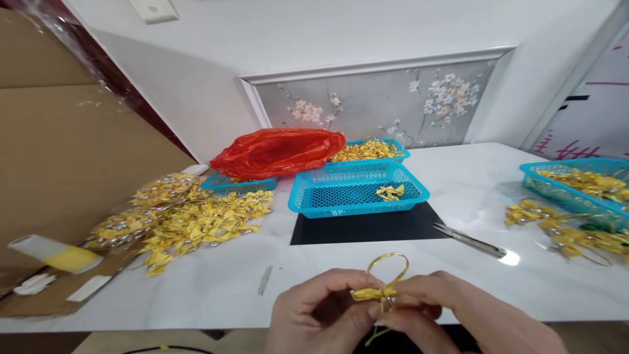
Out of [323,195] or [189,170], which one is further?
[189,170]

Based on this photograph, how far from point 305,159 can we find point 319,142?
112mm

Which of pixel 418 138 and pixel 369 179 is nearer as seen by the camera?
pixel 369 179

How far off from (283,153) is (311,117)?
0.649 feet

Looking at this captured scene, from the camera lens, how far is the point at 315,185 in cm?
50.1

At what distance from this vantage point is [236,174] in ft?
1.695

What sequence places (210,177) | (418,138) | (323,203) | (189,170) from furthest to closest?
1. (189,170)
2. (418,138)
3. (210,177)
4. (323,203)

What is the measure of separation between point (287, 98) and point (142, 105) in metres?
0.464

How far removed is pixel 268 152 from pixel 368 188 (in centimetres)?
43.4

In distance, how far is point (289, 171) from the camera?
1.517 feet

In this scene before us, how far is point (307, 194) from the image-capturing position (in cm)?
46.7

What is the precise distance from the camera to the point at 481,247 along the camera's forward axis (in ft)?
0.834

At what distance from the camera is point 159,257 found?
13.93 inches

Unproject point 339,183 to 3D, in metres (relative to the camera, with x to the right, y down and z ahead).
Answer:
(0.072, 0.024, 0.493)

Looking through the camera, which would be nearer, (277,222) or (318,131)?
(277,222)

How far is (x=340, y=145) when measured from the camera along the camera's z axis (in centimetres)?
47.7

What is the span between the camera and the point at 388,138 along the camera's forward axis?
0.618 m

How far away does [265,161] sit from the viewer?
639mm

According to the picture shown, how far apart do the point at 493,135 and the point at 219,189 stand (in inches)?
38.82

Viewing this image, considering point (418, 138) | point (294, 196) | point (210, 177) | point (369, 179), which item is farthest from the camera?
point (418, 138)

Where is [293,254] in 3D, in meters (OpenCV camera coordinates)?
(-0.036, 0.181, 0.316)

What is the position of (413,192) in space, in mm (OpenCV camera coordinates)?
(218, 46, 363)

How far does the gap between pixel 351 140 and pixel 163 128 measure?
684mm
